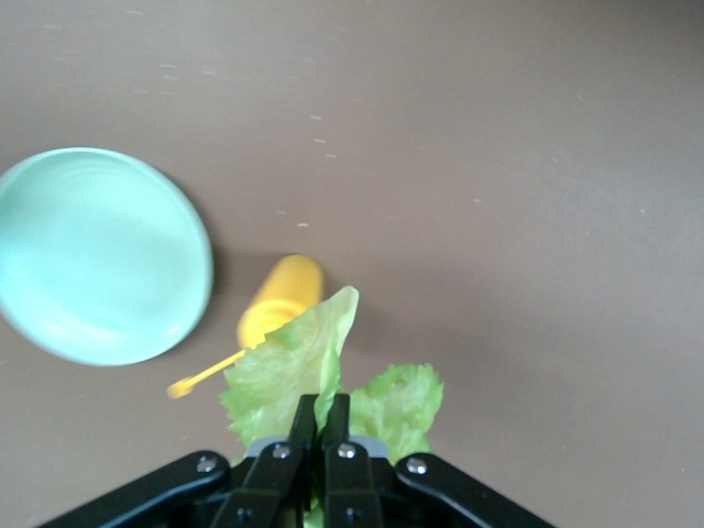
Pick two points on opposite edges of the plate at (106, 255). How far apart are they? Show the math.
Actual size ≈ 19.8 cm
Edges: (106, 151), (106, 364)
Size in pixels = 364 - 151 = 213 px
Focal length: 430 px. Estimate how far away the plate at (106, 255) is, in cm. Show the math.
Depth = focal length * actual size / size in pixels = 430 * 19.8 / 213 = 40.0 cm
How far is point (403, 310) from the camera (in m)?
0.419
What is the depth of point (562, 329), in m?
0.428
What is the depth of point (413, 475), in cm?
10.5
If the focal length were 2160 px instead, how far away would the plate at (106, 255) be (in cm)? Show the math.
Depth = focal length * actual size / size in pixels = 2160 * 19.8 / 213 = 200.8 cm
